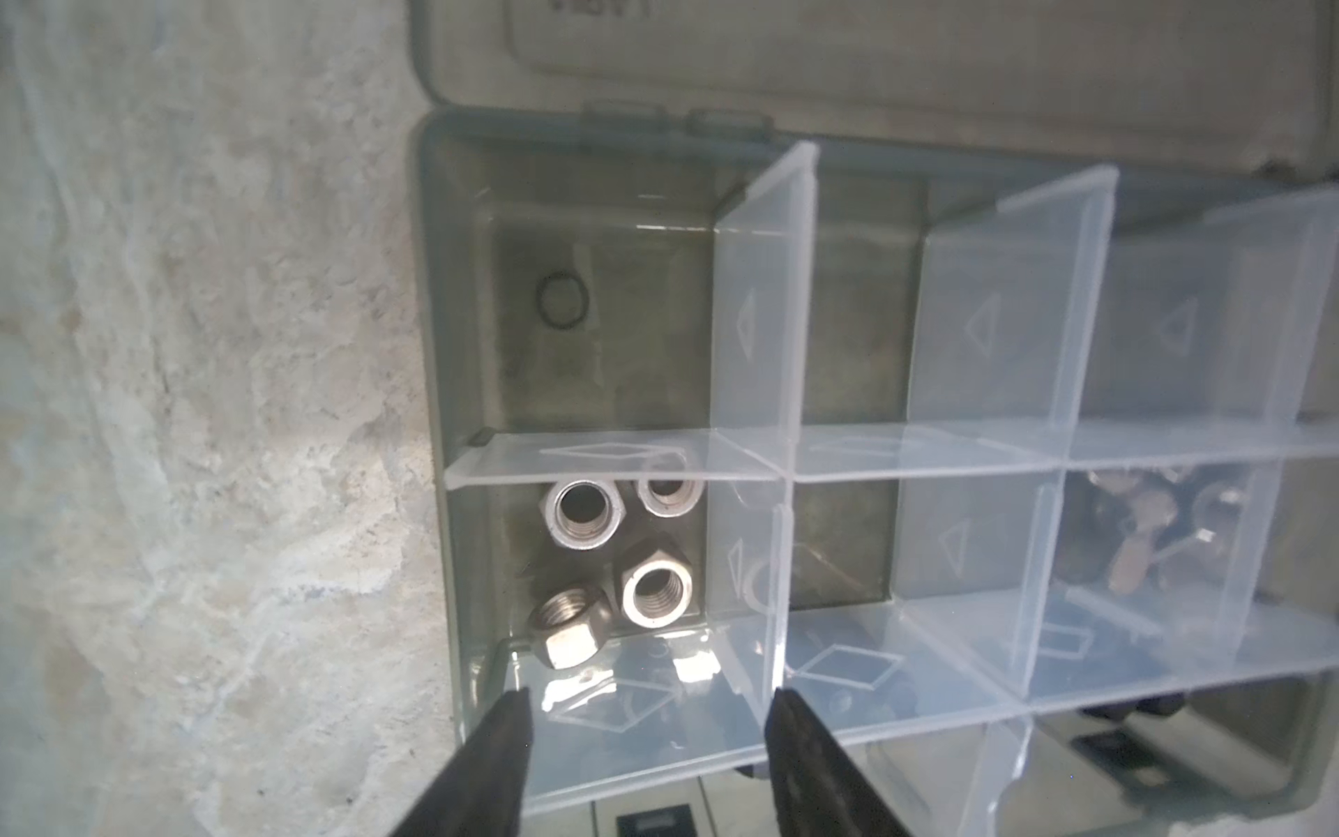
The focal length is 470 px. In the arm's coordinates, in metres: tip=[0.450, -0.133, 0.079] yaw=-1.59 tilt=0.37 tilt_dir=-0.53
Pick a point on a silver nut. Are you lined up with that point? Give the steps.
Silver nut: pixel (574, 620)
Going straight down, the gripper lands at: (605, 575)
Gap right in the picture ≈ -0.011 m
Gap up in the picture ≈ -0.006 m
Picture right, in the arm's axes = (cos(yaw), sin(yaw)) = (cos(-1.59), sin(-1.59)) = (-0.019, -1.000)
Picture up, in the arm's axes = (-sin(yaw), cos(yaw)) = (1.000, -0.019)
Move = gap right · picture right + gap up · picture up = -0.011 · (-0.019, -1.000) + (-0.006) · (1.000, -0.019) = (-0.006, 0.011) m
Goal = tip + move = (0.450, -0.133) + (-0.006, 0.011) = (0.444, -0.122) m
Length of the move = √((-0.006)² + 0.011²) = 0.013 m
Lined up (within 0.02 m)? 0.013 < 0.02, so yes
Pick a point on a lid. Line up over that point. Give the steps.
Lid: pixel (1183, 82)
Going straight down, the gripper lands at: (605, 575)
Gap right in the picture ≈ 0.206 m
Gap up in the picture ≈ 0.159 m
Picture right, in the arm's axes = (cos(yaw), sin(yaw)) = (cos(-1.59), sin(-1.59)) = (-0.019, -1.000)
Picture up, in the arm's axes = (-sin(yaw), cos(yaw)) = (1.000, -0.019)
Move = gap right · picture right + gap up · picture up = 0.206 · (-0.019, -1.000) + 0.159 · (1.000, -0.019) = (0.155, -0.209) m
Goal = tip + move = (0.450, -0.133) + (0.155, -0.209) = (0.605, -0.342) m
Length of the move = √(0.155² + (-0.209)²) = 0.260 m
Lined up before the move (within 0.02 m)? 0.260 ≥ 0.02, so no
